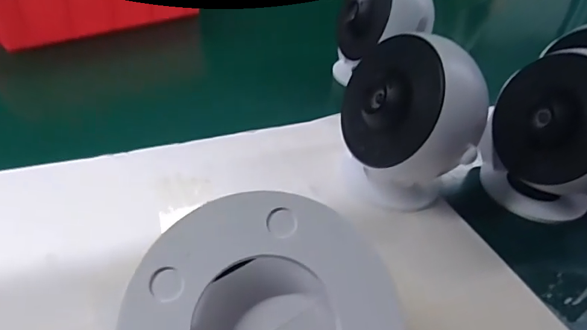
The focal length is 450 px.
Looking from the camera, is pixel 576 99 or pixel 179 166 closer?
pixel 576 99

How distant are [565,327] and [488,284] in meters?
0.05

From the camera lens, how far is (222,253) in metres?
0.15

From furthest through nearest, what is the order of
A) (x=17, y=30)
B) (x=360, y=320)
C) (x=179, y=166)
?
(x=17, y=30), (x=179, y=166), (x=360, y=320)

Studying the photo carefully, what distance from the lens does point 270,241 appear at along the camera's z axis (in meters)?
0.16

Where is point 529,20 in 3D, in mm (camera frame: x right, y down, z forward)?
(633, -389, 1216)

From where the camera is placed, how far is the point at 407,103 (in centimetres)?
33.3

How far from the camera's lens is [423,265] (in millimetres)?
352

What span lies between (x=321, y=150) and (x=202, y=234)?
28.1 cm

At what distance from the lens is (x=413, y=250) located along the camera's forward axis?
1.181ft

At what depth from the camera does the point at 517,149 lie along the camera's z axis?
0.37 metres

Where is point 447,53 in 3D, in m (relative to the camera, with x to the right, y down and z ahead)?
(0.117, -0.085, 0.346)

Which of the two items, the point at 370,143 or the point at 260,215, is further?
the point at 370,143

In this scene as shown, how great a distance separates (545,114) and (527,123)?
16mm

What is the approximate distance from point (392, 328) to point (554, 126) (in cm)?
26.9

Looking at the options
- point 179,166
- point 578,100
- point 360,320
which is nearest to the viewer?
point 360,320

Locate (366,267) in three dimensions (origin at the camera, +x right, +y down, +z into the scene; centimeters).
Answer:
(2.6, 3.6, 15.9)

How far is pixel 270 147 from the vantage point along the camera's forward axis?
1.406 ft

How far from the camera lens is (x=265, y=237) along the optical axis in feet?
0.52

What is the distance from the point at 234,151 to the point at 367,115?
0.13 meters

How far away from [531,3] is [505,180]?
3.279 feet

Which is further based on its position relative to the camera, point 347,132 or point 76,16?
point 76,16

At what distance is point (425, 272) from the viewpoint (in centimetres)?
34.8
